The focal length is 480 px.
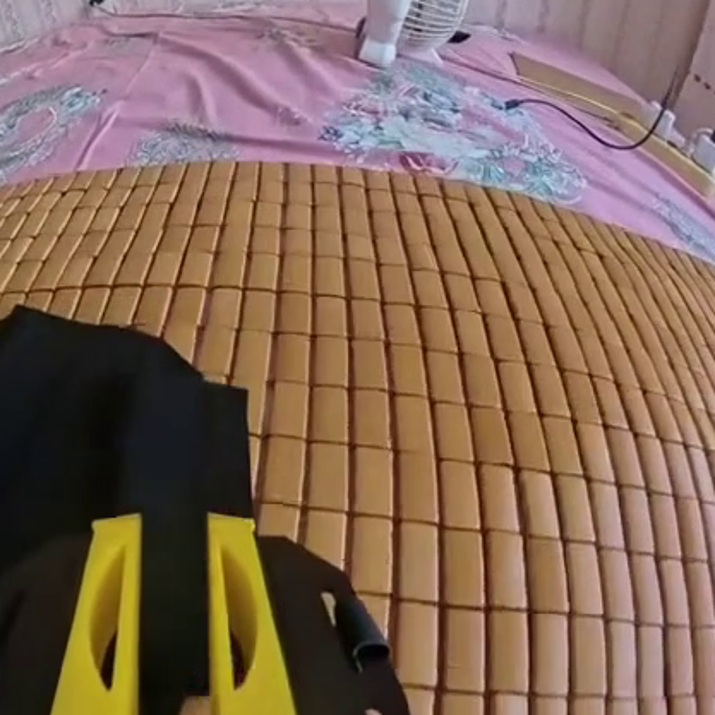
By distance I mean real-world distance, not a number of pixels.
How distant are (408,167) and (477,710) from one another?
0.452 metres

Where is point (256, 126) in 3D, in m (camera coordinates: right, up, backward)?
(-0.091, 0.260, -0.522)

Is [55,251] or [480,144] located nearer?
[55,251]

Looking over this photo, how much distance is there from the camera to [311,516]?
222 millimetres

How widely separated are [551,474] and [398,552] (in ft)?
0.350

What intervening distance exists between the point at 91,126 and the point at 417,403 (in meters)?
0.526

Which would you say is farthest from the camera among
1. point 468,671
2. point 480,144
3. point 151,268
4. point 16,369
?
point 480,144

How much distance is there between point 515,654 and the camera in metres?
0.195

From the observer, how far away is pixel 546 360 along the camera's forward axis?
1.066 ft

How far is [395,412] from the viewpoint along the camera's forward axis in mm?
274

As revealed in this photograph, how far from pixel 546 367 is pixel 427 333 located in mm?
80

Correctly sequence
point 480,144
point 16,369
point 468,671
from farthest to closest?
point 480,144, point 16,369, point 468,671

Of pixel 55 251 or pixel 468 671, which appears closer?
pixel 468 671

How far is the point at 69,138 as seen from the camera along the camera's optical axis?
50.2 centimetres

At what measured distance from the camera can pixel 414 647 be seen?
189 mm

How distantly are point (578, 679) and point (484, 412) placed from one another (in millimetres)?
149

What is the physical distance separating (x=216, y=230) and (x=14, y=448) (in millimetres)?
226

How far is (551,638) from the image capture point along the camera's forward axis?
0.668 feet

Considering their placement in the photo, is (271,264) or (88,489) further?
(271,264)

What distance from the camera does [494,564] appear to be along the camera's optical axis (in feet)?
0.732

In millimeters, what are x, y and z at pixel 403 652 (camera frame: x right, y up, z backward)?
(28, -122, -187)

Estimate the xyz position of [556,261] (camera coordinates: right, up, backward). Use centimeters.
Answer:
(16.8, 8.6, -41.1)

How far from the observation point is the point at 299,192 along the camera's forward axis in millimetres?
422
